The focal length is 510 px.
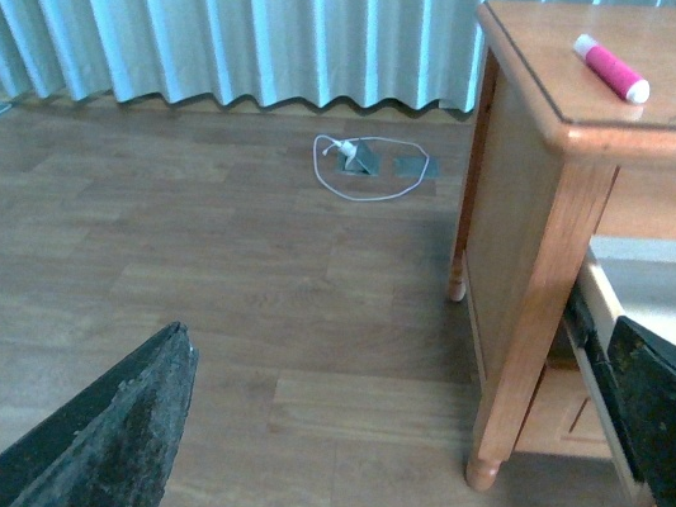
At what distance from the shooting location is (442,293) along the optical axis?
3.109 ft

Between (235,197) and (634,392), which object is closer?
(634,392)

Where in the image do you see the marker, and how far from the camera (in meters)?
(613, 69), 0.380 meters

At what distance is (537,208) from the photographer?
40.3cm

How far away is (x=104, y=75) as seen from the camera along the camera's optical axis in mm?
1612

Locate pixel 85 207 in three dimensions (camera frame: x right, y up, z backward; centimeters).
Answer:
(-60.4, 11.1, -121.4)

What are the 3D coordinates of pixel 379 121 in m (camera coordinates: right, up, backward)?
(0.133, 0.420, -1.592)

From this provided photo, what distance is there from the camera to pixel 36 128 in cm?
160.1

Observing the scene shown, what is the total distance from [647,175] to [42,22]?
1768mm

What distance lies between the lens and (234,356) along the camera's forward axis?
32.95 inches

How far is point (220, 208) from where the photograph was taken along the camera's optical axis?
1.20 meters

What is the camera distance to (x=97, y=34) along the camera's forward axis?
151.2 cm

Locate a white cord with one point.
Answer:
(367,164)

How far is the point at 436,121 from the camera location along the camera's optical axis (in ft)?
5.19

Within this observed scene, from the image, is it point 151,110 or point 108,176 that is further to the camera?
point 151,110

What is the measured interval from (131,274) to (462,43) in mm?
1086

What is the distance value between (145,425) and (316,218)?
1.08 m

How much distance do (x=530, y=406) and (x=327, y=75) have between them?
4.115ft

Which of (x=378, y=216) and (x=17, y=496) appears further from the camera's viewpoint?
(x=378, y=216)
